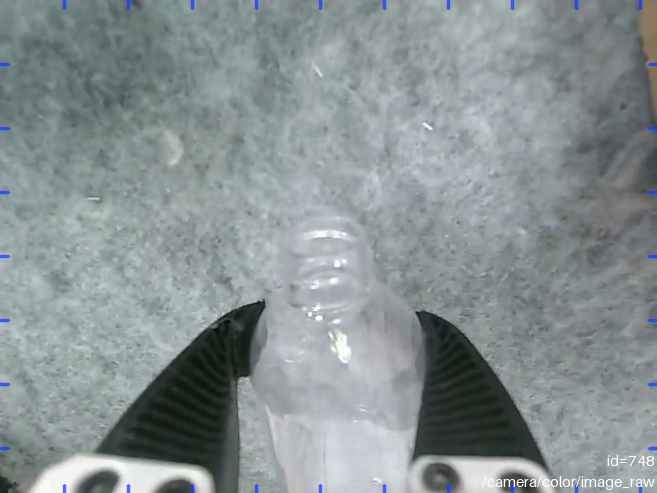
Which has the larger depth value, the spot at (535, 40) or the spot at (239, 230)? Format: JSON {"estimate": "spot at (239, 230)"}
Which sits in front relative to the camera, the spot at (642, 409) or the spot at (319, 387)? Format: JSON {"estimate": "spot at (319, 387)"}
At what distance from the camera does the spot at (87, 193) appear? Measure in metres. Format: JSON {"estimate_m": 0.135}
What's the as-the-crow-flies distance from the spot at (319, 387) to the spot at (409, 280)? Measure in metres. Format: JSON {"estimate_m": 0.049}
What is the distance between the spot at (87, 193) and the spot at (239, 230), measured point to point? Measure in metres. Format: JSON {"estimate_m": 0.045}
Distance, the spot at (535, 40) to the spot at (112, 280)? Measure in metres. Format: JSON {"estimate_m": 0.141}
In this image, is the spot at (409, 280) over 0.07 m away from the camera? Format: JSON {"estimate": true}
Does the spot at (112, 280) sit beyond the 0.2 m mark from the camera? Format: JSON {"estimate": false}
